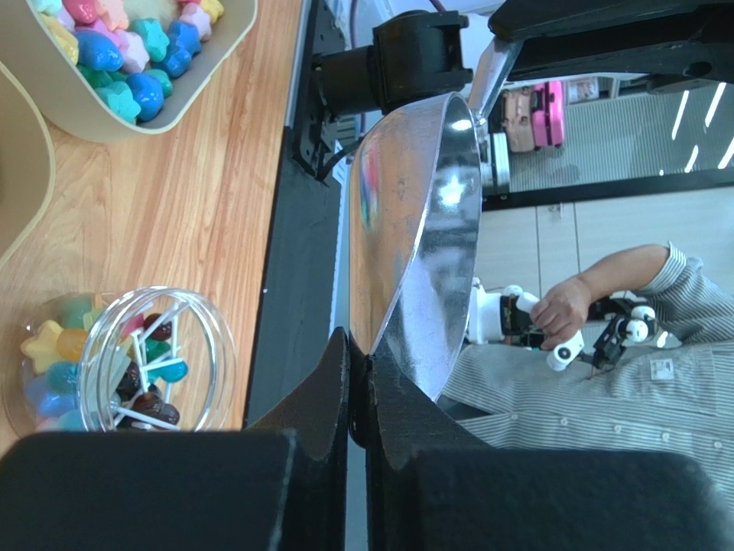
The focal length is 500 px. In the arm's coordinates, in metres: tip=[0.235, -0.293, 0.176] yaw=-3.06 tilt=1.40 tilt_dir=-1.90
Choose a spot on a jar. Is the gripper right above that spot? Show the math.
Jar: pixel (126, 368)
Going straight down, the gripper lands at: (24, 358)
Gap right in the picture ≈ 0.029 m
Gap up in the picture ≈ -0.002 m
Picture right, in the arm's axes = (cos(yaw), sin(yaw)) = (cos(-3.06), sin(-3.06)) = (-0.997, -0.082)
Picture up, in the arm's axes = (-sin(yaw), cos(yaw)) = (0.082, -0.997)
Move = gap right * picture right + gap up * picture up = 0.029 * (-0.997, -0.082) + (-0.002) * (0.082, -0.997) = (-0.029, 0.000) m
Goal = tip + move = (0.235, -0.293) + (-0.029, 0.000) = (0.206, -0.293) m
Distance to move = sqrt((-0.029)^2 + 0.000^2) = 0.029 m
Lined up (within 0.02 m)? 0.029 >= 0.02, so no
